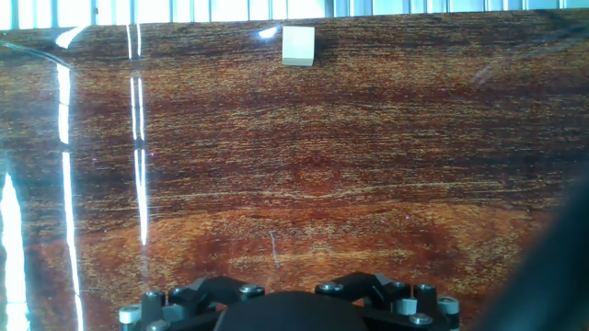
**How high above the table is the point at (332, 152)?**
about 0.0 centimetres

